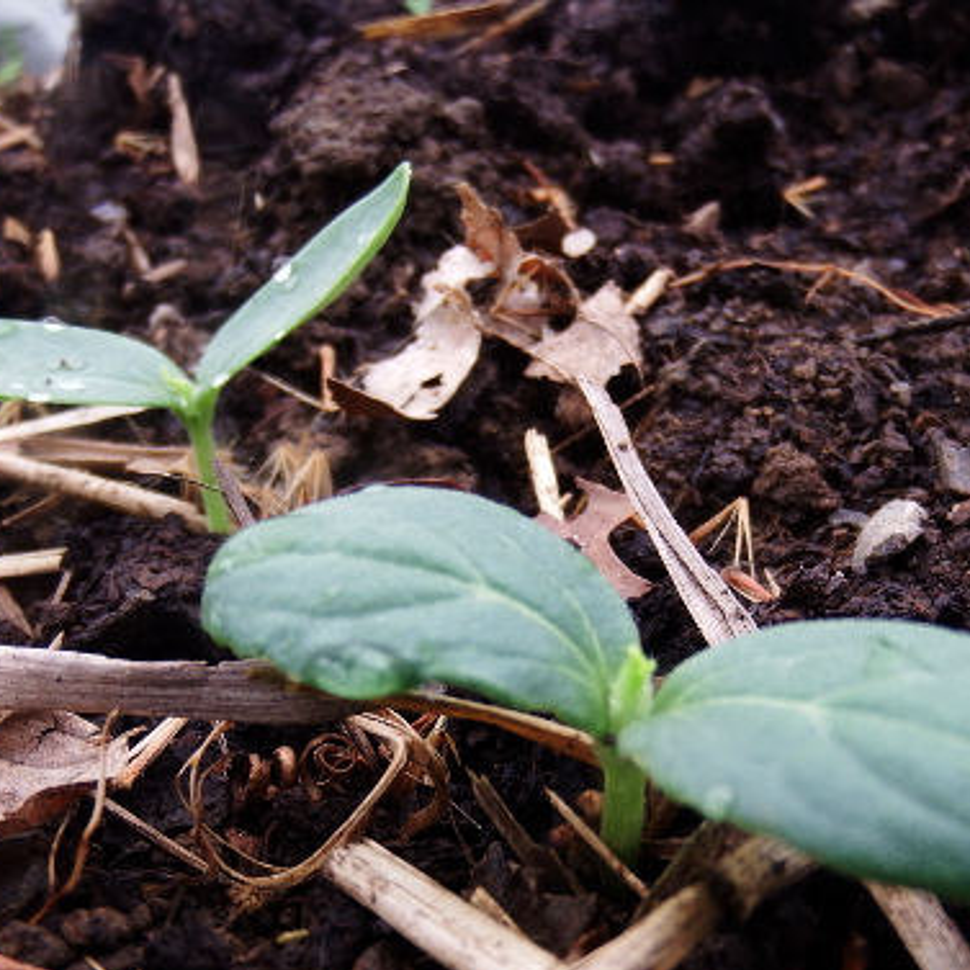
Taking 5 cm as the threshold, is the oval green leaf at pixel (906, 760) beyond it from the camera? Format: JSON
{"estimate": true}
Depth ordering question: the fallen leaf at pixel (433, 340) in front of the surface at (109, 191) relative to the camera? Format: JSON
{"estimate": true}
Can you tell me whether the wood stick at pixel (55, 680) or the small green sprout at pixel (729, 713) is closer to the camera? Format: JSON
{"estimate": "small green sprout"}
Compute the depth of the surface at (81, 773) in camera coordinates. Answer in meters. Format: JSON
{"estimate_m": 0.143}
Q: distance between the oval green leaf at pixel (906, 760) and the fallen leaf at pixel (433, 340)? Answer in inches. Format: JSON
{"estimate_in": 4.0}
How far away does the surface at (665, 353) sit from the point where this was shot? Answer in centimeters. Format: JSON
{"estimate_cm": 18.9}
